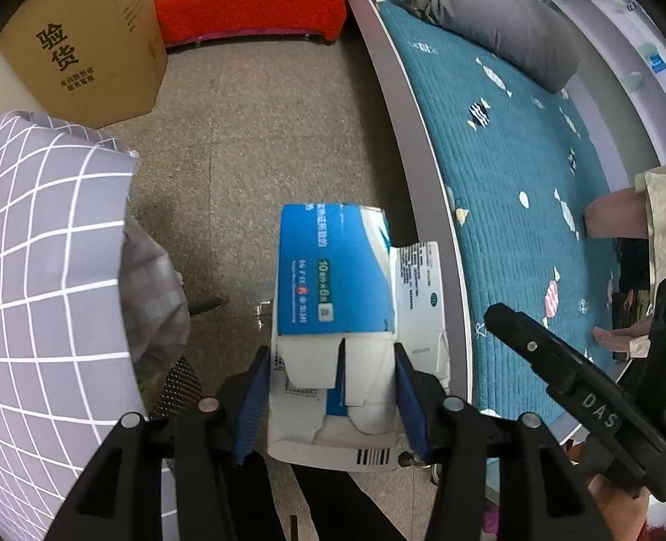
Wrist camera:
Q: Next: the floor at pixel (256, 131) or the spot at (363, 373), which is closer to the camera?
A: the spot at (363, 373)
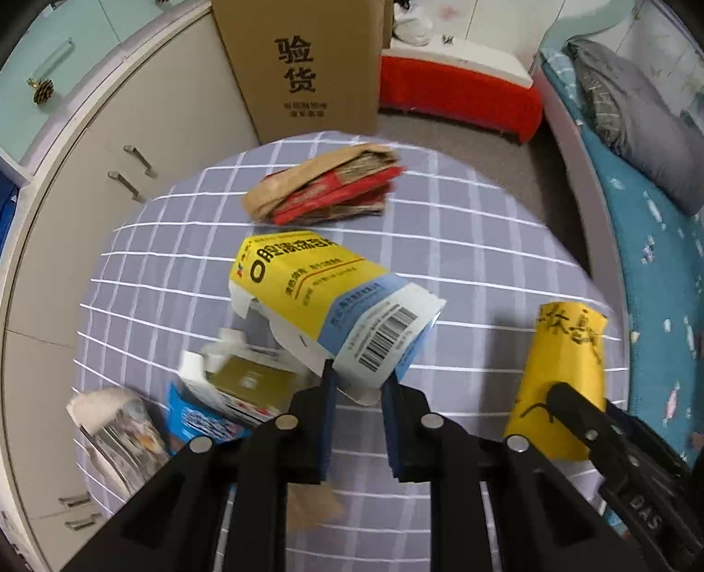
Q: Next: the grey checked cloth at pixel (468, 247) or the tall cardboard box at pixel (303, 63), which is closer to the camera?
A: the grey checked cloth
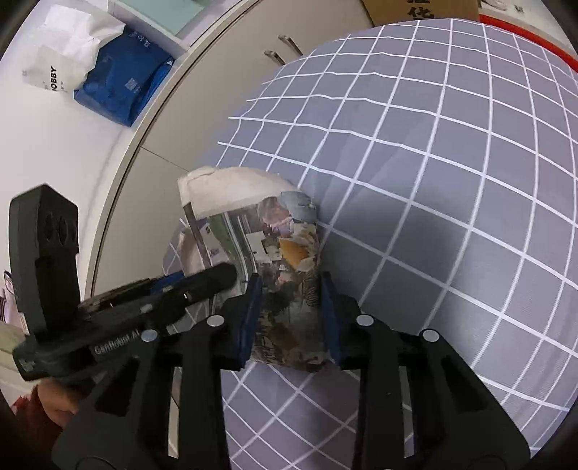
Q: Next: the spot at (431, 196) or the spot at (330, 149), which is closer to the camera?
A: the spot at (431, 196)
